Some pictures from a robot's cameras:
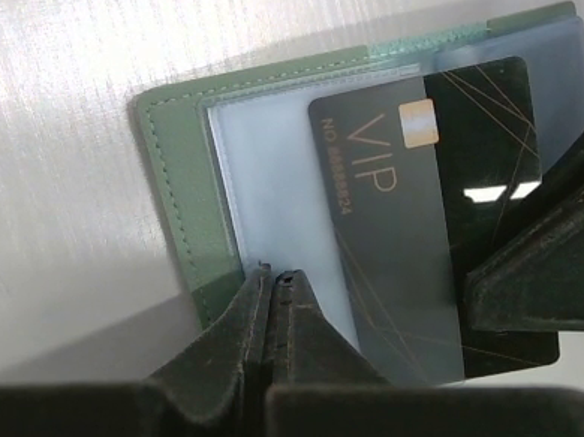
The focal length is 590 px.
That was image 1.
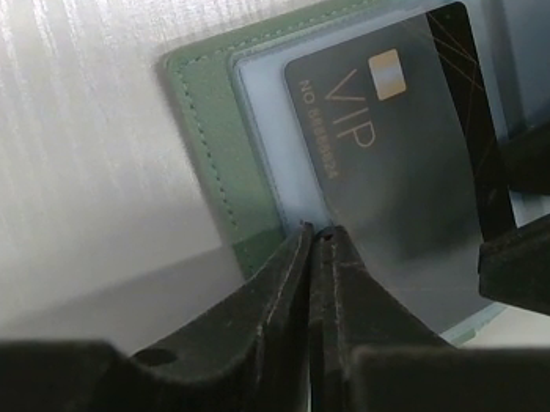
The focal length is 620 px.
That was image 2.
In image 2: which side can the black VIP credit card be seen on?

right

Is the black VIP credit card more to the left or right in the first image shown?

right

